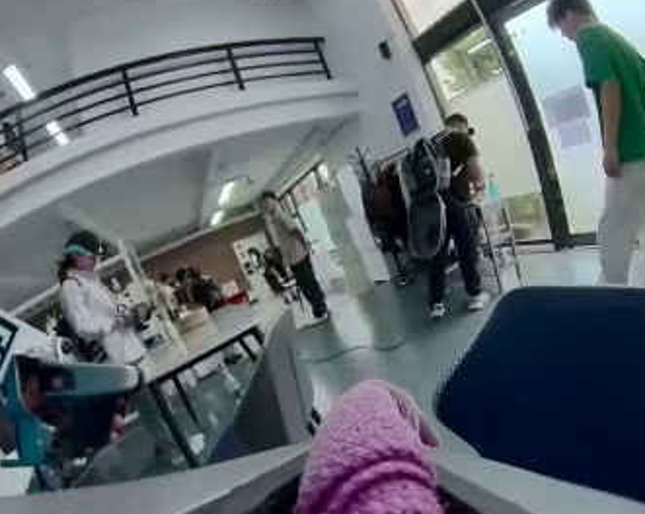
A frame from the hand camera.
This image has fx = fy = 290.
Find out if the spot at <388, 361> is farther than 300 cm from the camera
No.
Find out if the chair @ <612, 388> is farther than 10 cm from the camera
Yes.
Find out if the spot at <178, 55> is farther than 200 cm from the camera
Yes.
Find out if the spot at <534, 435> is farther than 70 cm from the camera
No.
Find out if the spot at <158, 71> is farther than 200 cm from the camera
Yes.
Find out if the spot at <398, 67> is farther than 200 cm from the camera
Yes.
